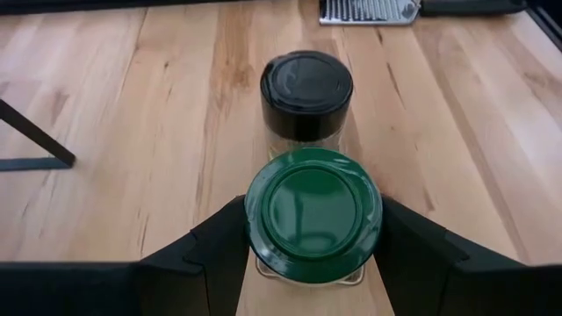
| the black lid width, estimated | 1.6 inches. |
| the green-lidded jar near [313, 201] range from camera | 3.5 inches. |
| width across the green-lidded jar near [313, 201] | 1.6 inches. |
